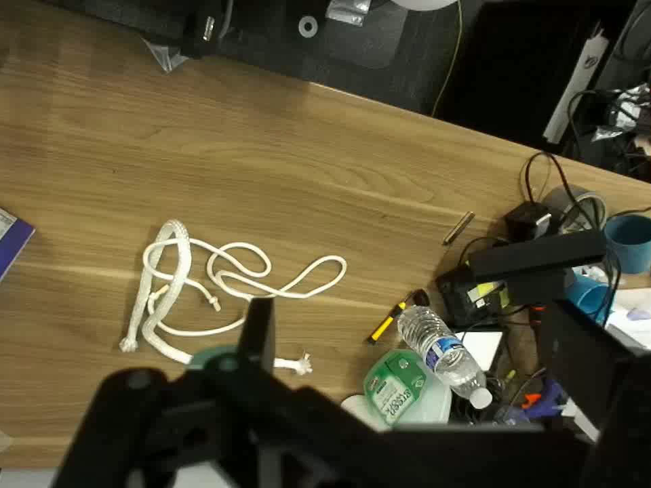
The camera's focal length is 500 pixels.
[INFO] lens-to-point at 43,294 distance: 60.8 centimeters.
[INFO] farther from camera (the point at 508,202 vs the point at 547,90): The point at 547,90.
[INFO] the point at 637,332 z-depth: 81.1 centimeters.
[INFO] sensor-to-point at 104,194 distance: 58.6 centimeters.
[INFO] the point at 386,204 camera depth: 70.0 centimeters.
